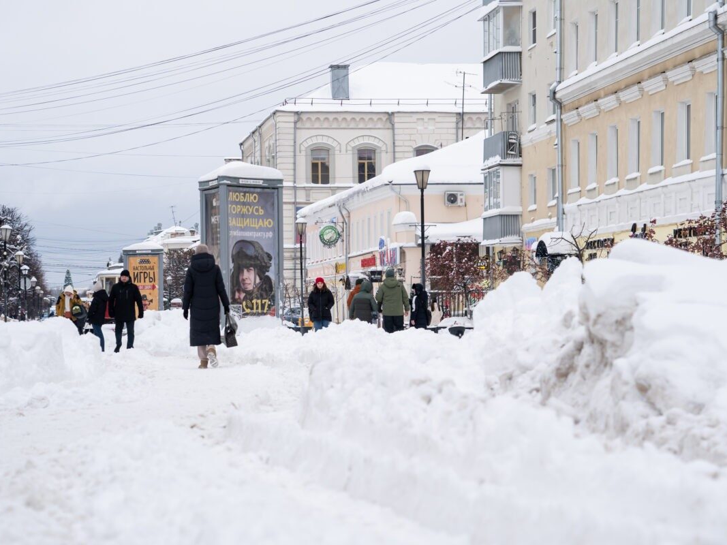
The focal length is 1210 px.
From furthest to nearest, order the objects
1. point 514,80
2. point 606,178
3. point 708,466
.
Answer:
point 514,80 → point 606,178 → point 708,466

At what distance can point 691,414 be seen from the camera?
5.24 meters

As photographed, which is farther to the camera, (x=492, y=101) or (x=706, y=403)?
(x=492, y=101)

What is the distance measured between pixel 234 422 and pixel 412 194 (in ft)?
163

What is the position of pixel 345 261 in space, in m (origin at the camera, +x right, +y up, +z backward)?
(-0.99, 0.59, -67.87)

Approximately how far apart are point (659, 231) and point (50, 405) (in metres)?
19.8

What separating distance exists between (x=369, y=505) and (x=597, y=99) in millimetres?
28583

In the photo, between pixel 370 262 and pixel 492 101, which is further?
pixel 370 262

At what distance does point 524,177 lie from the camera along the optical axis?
1592 inches

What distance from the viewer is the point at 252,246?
2755 cm

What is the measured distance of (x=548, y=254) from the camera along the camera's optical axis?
31.7m

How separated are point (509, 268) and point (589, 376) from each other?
31.0 meters

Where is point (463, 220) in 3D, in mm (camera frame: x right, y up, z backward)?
(4759, 2477, -57487)

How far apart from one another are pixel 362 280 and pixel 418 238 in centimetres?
3181

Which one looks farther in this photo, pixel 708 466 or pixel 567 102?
pixel 567 102

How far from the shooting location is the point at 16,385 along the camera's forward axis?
12.9 metres

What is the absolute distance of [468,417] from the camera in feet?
20.8

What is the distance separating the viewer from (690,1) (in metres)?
27.3

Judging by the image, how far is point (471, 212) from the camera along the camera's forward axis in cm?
5752

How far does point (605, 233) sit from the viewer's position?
106 feet

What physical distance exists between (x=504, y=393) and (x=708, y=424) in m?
2.10

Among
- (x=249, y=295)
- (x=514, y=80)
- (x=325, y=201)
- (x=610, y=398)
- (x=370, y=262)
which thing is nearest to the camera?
(x=610, y=398)

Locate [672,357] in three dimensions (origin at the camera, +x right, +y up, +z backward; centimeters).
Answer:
(141, -39, -552)
